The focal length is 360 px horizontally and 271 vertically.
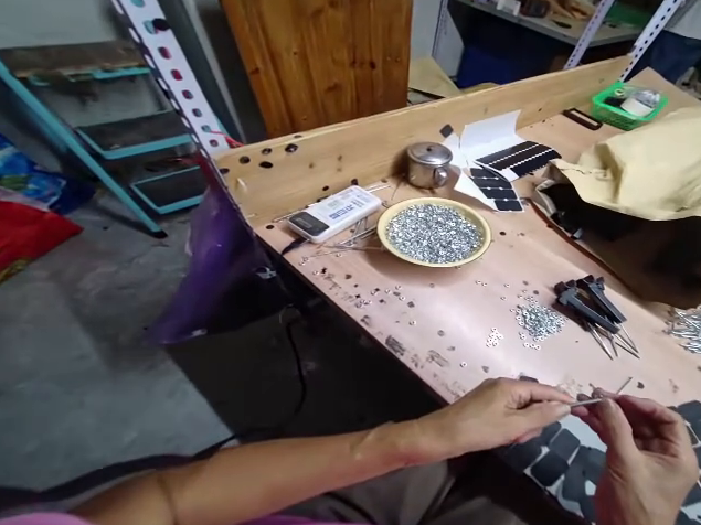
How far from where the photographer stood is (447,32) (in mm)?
1704

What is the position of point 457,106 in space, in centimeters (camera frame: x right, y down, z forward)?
(18.9, -38.3, 59.7)

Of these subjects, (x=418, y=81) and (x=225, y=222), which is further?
(x=418, y=81)

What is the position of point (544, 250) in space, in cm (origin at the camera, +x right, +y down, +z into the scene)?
(33.2, -2.4, 55.7)

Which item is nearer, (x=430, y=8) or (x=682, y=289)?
(x=682, y=289)

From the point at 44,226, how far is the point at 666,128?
176.1 cm

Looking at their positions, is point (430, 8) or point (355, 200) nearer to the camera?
point (355, 200)

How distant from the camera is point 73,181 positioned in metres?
1.66

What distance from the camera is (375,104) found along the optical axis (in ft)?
4.75

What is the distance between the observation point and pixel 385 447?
0.29 meters

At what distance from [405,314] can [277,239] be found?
0.25 metres

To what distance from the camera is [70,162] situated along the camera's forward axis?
1653mm

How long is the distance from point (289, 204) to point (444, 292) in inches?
12.16

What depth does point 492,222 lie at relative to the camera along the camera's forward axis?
59.7 centimetres

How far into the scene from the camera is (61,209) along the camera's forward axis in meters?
1.61

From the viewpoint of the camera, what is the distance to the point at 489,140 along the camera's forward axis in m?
0.74

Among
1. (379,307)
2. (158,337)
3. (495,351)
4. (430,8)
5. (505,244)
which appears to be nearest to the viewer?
(495,351)

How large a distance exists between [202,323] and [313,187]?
0.52 m

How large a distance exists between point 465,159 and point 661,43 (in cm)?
167.8

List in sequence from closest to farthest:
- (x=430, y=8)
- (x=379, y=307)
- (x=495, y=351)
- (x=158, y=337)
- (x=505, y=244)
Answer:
(x=495, y=351)
(x=379, y=307)
(x=505, y=244)
(x=158, y=337)
(x=430, y=8)

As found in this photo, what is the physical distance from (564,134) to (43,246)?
5.516 ft

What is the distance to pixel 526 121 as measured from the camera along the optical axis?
80.2 cm

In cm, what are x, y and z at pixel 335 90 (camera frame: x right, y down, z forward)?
(-5.6, -85.1, 131.9)
